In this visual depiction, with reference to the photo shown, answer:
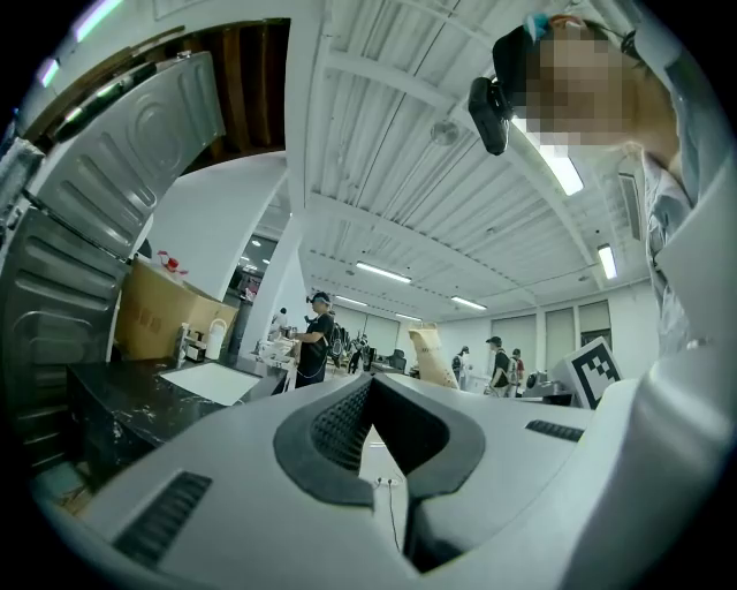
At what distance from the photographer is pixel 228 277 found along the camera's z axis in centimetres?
122.5

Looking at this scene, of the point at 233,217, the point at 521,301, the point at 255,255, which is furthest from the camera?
the point at 255,255

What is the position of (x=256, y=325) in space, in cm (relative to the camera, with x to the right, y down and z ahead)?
(-142.3, 44.0, 193.3)

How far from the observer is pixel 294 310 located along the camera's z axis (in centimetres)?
598.3

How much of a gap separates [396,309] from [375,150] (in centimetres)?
447.0

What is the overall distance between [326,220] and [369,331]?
350.3cm

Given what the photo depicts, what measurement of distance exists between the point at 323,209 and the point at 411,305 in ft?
13.96

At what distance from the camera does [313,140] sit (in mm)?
1388

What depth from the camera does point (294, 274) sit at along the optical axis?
224.52 inches

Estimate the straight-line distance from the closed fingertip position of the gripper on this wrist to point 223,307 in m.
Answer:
1.22

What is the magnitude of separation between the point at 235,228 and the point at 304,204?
111.4 cm

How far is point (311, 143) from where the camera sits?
1.38 m

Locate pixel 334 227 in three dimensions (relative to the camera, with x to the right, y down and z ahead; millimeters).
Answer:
(-636, -1147, 3015)

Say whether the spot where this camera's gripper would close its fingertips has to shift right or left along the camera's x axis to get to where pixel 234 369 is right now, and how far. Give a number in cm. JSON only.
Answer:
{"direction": "left", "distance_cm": 73.3}

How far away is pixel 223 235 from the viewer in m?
1.23

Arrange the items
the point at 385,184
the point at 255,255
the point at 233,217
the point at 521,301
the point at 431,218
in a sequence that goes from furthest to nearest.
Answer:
the point at 255,255, the point at 521,301, the point at 431,218, the point at 385,184, the point at 233,217

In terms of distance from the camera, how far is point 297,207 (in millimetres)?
2214

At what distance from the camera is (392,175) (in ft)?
5.92

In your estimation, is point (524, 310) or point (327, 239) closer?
point (327, 239)

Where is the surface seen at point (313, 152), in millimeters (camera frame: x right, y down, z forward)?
(-612, -1518, 1563)

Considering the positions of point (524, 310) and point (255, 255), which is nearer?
point (524, 310)

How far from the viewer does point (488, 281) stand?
3.21 metres

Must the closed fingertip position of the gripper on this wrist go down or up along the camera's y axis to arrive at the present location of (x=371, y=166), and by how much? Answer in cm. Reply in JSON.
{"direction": "up", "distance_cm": 147.2}

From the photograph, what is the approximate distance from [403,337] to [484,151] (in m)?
4.97

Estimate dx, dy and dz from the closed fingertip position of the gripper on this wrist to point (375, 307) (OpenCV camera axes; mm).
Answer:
(185, 441, 5039)

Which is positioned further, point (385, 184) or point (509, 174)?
point (385, 184)

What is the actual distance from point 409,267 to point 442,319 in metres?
2.91
